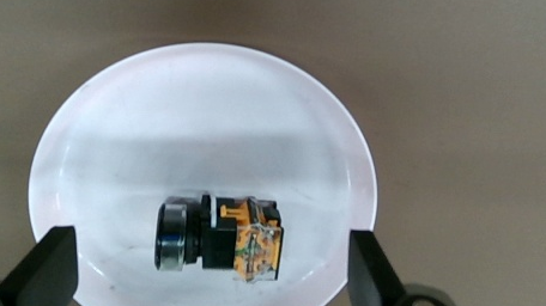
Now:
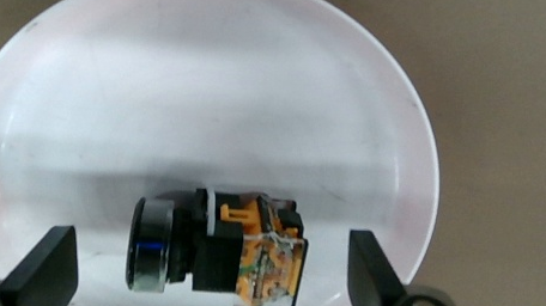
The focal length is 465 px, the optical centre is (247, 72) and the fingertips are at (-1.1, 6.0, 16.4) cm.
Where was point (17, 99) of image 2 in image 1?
[71, 136]
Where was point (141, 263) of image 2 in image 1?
[166, 249]
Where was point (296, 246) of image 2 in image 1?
[275, 233]
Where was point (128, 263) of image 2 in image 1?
[156, 250]
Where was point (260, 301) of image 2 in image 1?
[252, 275]
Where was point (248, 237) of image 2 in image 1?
[240, 227]
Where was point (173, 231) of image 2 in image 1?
[186, 226]
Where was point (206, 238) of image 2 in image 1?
[210, 230]
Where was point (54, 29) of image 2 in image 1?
[97, 88]
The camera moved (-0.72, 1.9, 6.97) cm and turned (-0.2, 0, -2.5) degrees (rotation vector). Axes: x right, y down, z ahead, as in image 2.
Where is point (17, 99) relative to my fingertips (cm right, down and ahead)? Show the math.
In image 1: (71, 136)
Lens distortion: small
Corrected for the turn = (71, 136) rotated by (0.2, 0, 2.5) degrees = (68, 127)
Shift in x = 68 − 17 = 51 px
Pixels from centre = 68 − 247 = -179 px
Depth = (focal length × move right − pixels from centre × move ahead) ÷ shift = (465 × (-0.72) − (-179) × 6.97) ÷ 51 = (-334.8 − (-1247.63)) ÷ 51 = 912.83 ÷ 51 = 17.9 cm
Right of the camera = (x − centre x) × depth ÷ focal length = (17 − 247) × 17.9 ÷ 465 = -8.9 cm
Down from the camera = (y − centre y) × depth ÷ focal length = (99 − 72) × 17.9 ÷ 465 = 1.0 cm
From the fingertips = (right, down, depth) − fingertips = (-8.9, 1.0, 17.9) − (-1.1, 6.0, 16.4) = (-7.8, -5.0, 1.5) cm
Between the fingers? no
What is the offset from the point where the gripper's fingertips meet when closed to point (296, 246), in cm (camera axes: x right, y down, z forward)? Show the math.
In image 1: (275, 233)
Lens distortion: small
Corrected for the turn = (275, 233) rotated by (0.2, 0, 2.5) degrees = (268, 232)
Shift in x = 268 − 296 = -28 px
Pixels from centre = 268 − 247 = 21 px
Depth = (focal length × move right − pixels from centre × move ahead) ÷ shift = (465 × (-0.72) − 21 × 6.97) ÷ (-28) = (-334.8 − 146.37) ÷ (-28) = -481.17 ÷ (-28) = 17.2 cm
Right of the camera = (x − centre x) × depth ÷ focal length = (296 − 247) × 17.2 ÷ 465 = 1.8 cm
Down from the camera = (y − centre y) × depth ÷ focal length = (246 − 72) × 17.2 ÷ 465 = 6.4 cm
From the fingertips = (right, down, depth) − fingertips = (1.8, 6.4, 17.2) − (-1.1, 6.0, 16.4) = (2.9, 0.4, 0.8) cm
Between the fingers? maybe
